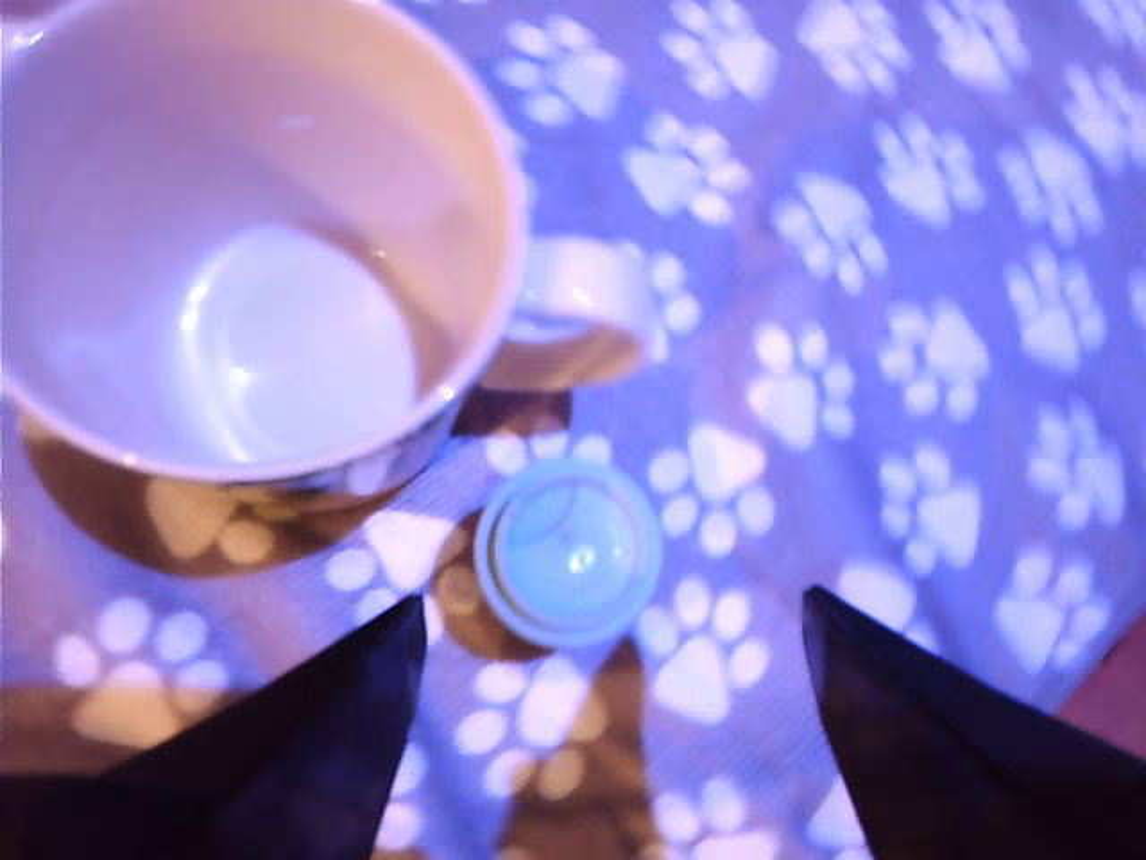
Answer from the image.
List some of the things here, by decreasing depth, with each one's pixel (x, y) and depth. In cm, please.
1. white mug: [280, 244]; 19.0 cm
2. light blue bottle cap: [568, 550]; 15.5 cm

